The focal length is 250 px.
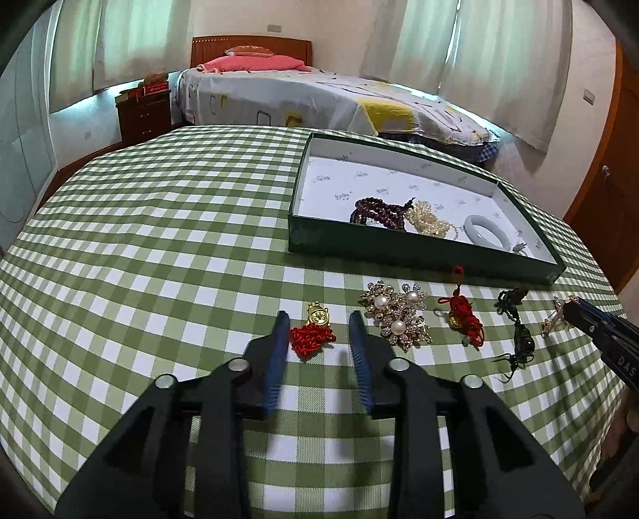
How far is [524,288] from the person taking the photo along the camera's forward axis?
0.588 feet

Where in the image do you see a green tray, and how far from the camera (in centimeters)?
[419,256], 18.5 centimeters

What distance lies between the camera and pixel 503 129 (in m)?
1.185

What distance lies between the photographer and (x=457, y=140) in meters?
0.872

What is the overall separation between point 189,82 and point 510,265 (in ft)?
6.733

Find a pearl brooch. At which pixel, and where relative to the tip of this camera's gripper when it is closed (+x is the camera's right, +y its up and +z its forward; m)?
(395, 315), offset (0.049, -0.003, 0.019)

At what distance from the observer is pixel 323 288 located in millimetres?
171

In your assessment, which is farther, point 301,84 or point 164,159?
point 301,84

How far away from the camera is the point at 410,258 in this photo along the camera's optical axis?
188 millimetres

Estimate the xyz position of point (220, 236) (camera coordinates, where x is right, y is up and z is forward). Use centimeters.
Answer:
(-8.3, 1.7, 19.3)

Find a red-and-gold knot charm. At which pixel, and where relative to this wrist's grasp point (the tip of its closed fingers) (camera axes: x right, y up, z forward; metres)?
(314, 333), offset (-0.003, -0.010, 0.008)

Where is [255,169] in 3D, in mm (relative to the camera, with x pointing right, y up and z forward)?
(-82, 111, 288)

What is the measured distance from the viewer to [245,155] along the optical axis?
1.039ft

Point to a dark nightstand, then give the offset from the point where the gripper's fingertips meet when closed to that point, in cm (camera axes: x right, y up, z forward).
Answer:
(144, 116), offset (-137.0, 113.7, 118.1)

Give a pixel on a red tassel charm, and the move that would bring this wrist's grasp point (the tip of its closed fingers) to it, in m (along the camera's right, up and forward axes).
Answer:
[463,319], offset (0.105, -0.011, 0.023)

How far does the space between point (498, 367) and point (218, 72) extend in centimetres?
207.7

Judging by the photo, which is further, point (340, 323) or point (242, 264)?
point (242, 264)

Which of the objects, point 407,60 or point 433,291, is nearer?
point 433,291

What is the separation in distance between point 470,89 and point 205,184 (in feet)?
6.050

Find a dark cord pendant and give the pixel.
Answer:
[519,331]

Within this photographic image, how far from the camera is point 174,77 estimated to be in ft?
4.670

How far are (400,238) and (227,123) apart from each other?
1127 mm

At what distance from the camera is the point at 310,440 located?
99 mm
